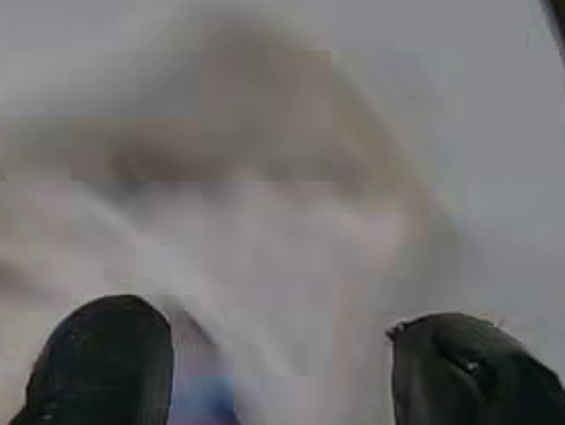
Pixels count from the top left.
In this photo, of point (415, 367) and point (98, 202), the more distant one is point (98, 202).
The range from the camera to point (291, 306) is 18.6 centimetres.
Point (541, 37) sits 24.4 centimetres from the camera.
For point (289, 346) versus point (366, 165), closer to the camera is point (289, 346).
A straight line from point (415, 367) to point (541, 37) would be 17.3 centimetres long.
